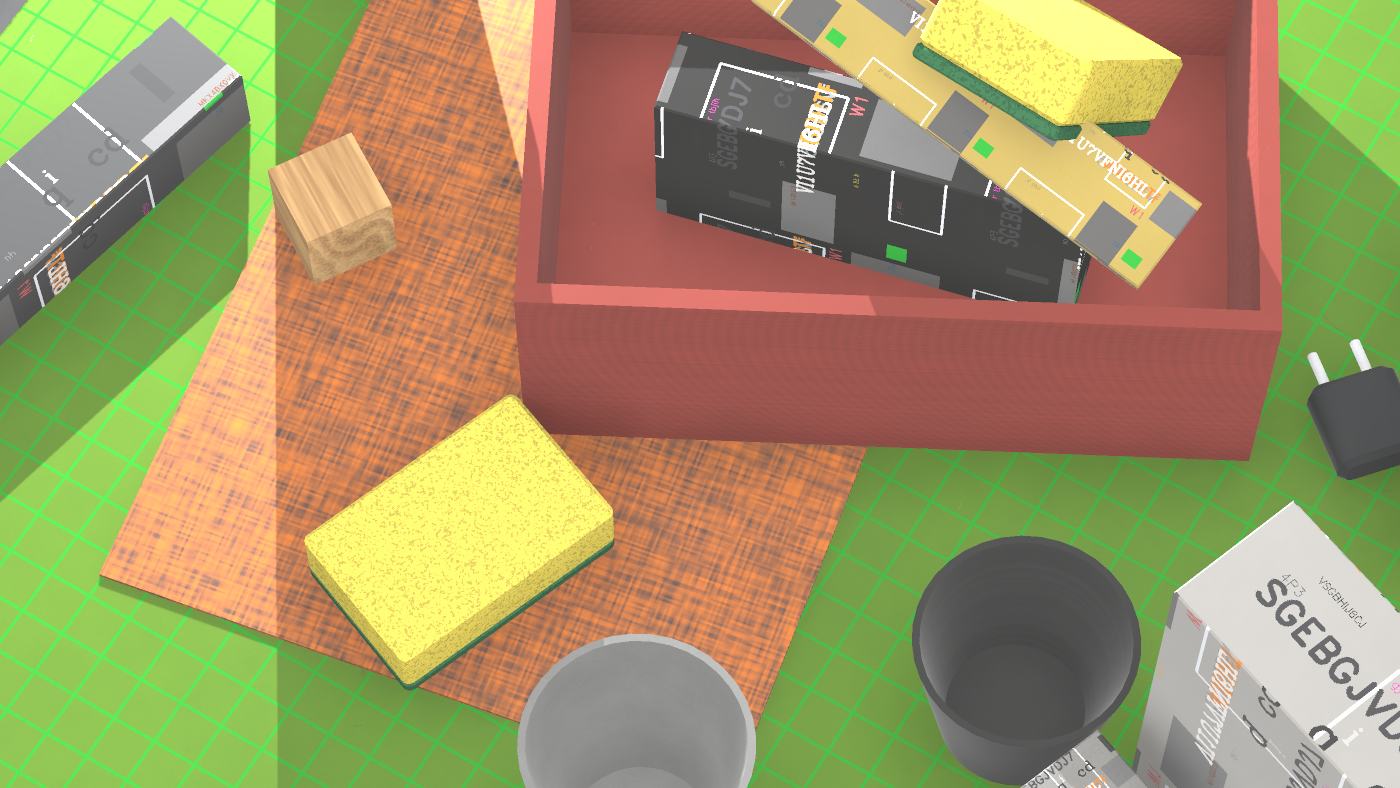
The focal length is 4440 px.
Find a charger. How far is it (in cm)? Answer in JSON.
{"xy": [1357, 416], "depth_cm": 182.8}
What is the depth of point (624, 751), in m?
1.764
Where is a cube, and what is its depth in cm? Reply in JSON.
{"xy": [333, 208], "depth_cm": 184.7}
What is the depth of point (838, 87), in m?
1.810
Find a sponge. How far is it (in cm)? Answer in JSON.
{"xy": [460, 541], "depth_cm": 178.6}
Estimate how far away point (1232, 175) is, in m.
1.867
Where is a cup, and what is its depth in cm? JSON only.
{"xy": [1023, 653], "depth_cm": 179.9}
